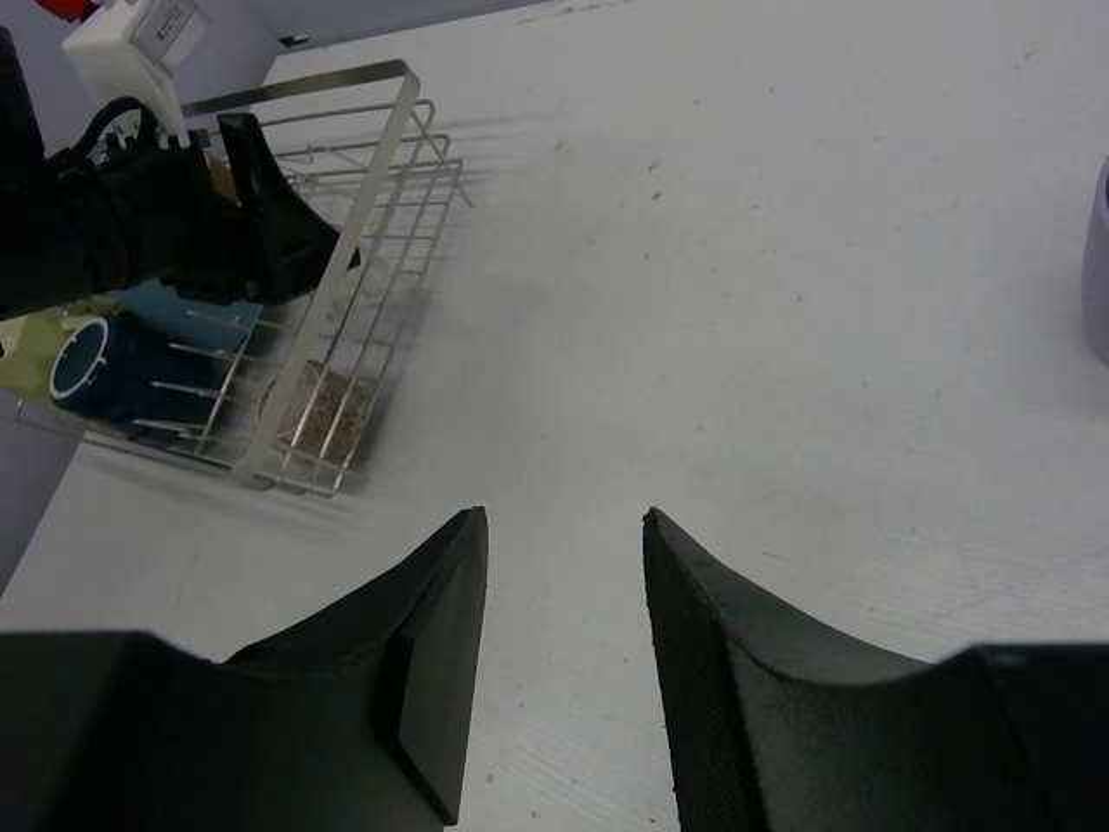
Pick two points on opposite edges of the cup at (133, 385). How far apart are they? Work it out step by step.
Real span ~ 8.3 cm
Edge pixels: (113, 431), (157, 333)
Span in pixels = sqrt((157 - 113)**2 + (431 - 333)**2) = 107 px
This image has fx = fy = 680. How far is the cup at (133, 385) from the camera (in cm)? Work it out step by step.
Distance = focal length * real span / span in pixels = 680 * 8.3 / 107 = 52.7 cm
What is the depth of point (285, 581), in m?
0.490
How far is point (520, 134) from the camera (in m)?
0.546
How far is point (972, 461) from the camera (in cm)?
31.7
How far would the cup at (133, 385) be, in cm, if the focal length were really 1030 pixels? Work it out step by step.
Distance = focal length * real span / span in pixels = 1030 * 8.3 / 107 = 79.9 cm
